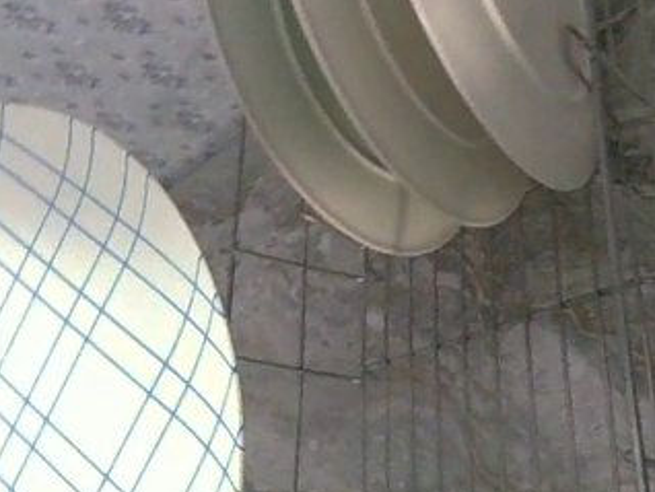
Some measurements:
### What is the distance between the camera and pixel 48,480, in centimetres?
It's about 31.4 centimetres away.

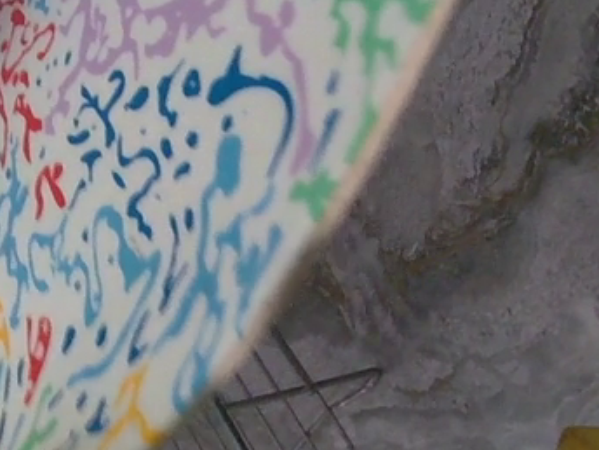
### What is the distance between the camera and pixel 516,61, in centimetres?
It's about 29.8 centimetres away.

